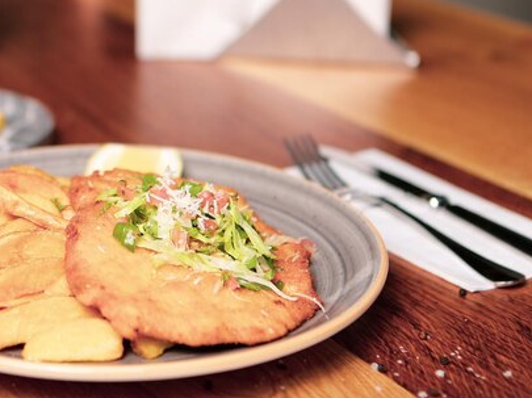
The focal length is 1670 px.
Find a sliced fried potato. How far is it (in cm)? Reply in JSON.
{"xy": [29, 321], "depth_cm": 73.3}
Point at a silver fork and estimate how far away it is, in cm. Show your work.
Location: (343, 191)
Edges: (285, 143), (522, 283)
Span in pixels = sqrt((522 - 285)^2 + (283 - 143)^2) = 275 px
True span ≈ 15.5 cm
Distance from the camera = focal length * true span / span in pixels = 1670 * 15.5 / 275 = 94.1 cm
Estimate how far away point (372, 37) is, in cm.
113.8
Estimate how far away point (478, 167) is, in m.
0.981
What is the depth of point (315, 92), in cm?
110.9
